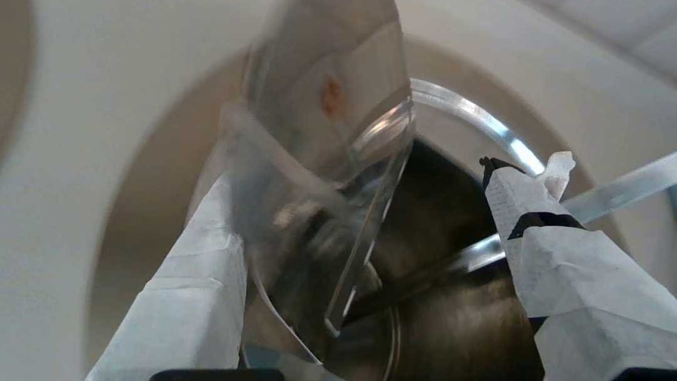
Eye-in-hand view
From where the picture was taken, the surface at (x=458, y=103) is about twenty-six centimetres away.
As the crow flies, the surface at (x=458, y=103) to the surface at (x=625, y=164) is seventeen centimetres.
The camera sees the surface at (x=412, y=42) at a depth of twenty-seven centimetres.
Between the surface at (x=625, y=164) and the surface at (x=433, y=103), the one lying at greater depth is the surface at (x=625, y=164).
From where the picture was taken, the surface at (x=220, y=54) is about twenty-one centimetres away.
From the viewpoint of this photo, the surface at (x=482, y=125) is twenty-six centimetres away.
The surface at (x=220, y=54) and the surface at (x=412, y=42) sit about thirteen centimetres from each other.
